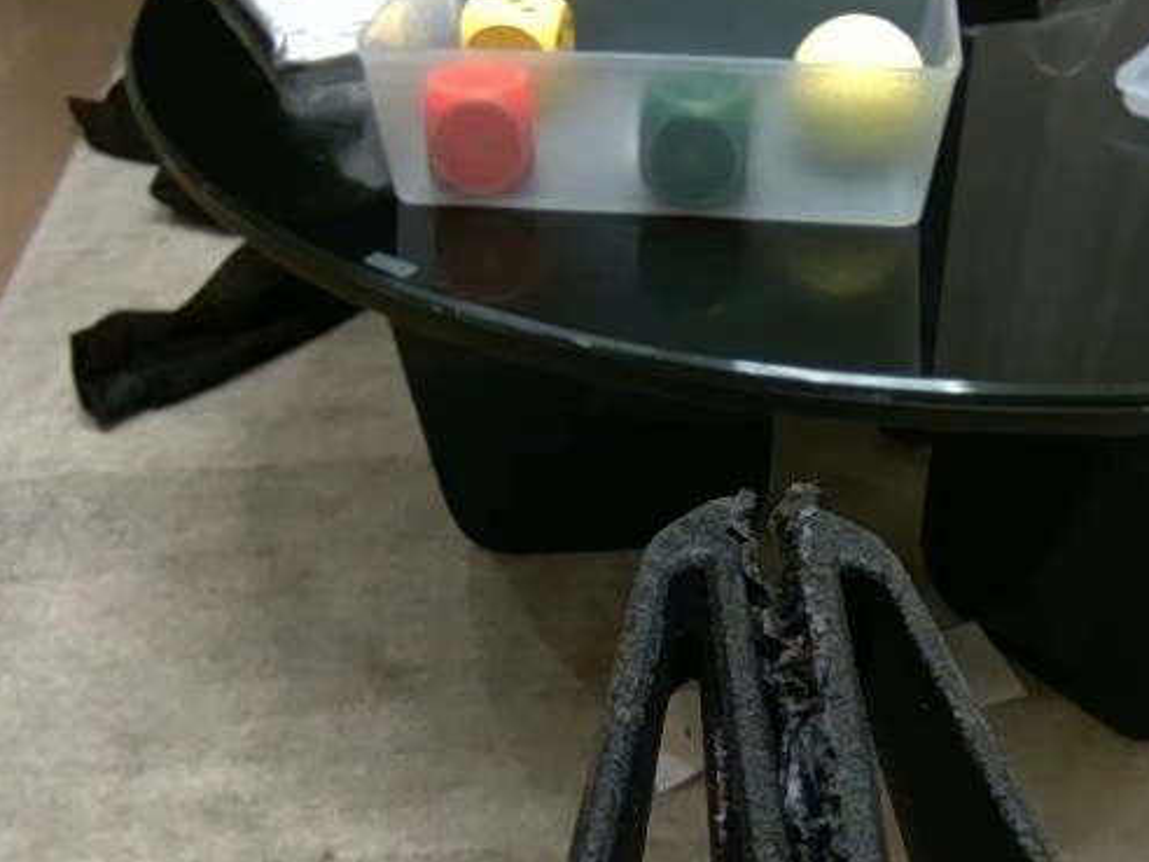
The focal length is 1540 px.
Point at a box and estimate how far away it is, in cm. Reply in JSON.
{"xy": [671, 120], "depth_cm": 65.6}
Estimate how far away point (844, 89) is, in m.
0.634
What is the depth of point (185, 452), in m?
1.267
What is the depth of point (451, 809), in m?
0.968
